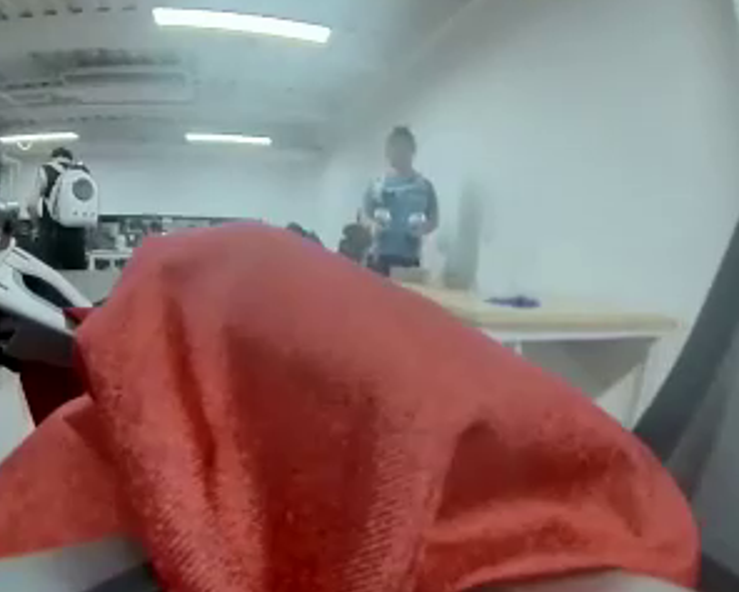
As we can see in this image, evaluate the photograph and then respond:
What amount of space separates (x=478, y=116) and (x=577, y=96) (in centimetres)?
77.9

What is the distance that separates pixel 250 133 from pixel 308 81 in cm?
137.7

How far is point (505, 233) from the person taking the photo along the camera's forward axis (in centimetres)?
219.2

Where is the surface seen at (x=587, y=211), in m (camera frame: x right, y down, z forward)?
(1.027, -0.398, 1.677)

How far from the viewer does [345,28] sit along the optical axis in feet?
10.370

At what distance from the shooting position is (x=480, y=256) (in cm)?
240.6

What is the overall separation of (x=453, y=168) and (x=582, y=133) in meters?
1.073

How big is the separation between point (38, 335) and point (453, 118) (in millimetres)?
2853

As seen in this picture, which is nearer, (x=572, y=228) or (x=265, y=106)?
(x=572, y=228)

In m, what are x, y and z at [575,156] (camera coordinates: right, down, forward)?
(1.008, -0.673, 1.716)

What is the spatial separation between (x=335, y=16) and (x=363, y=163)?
156.9 centimetres

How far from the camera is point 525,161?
79.37 inches

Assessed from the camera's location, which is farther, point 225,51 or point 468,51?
point 225,51

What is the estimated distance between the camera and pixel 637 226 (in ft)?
4.739

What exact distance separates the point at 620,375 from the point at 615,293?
0.352m

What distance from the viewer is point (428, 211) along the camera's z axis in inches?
88.84

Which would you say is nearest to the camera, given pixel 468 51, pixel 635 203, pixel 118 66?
pixel 635 203

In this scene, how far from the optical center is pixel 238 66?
3710 millimetres

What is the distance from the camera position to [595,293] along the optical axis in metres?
1.650

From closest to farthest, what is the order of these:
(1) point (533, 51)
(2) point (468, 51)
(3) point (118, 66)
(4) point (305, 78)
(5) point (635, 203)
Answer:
(5) point (635, 203)
(1) point (533, 51)
(2) point (468, 51)
(3) point (118, 66)
(4) point (305, 78)

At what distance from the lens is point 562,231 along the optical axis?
5.959 ft

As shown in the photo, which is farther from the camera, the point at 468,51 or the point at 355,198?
the point at 355,198

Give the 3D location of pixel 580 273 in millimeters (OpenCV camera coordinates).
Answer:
(1006, -112, 1728)
